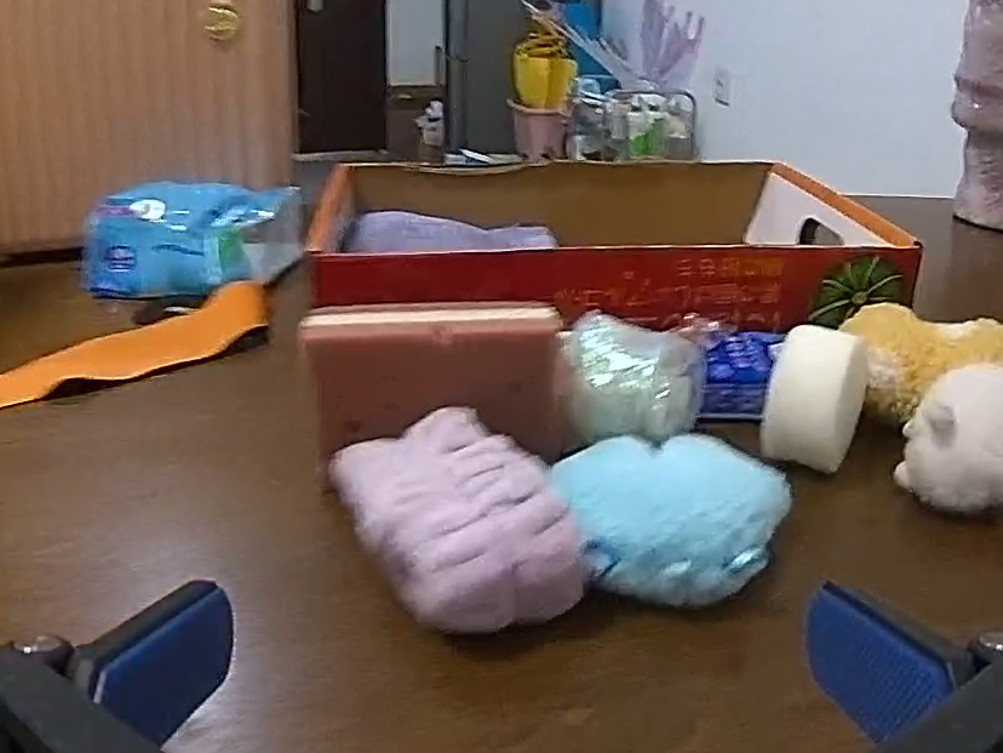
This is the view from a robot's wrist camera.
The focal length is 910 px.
<question>Which way should the blue tissue pack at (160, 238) be pushed to move it toward the middle of the photo, right or left?
A: left
B: right</question>
<answer>B</answer>
<question>If the robot turned its wrist camera as little as possible so that the blue tissue pack ended up dead centre, would it turn left or right?
A: right
B: left</question>
<answer>B</answer>
<question>In a selfie-style mirrored version of this photo, is the pink ribbed suitcase at (92, 69) on the right side?
A: no
B: yes</question>
<answer>B</answer>
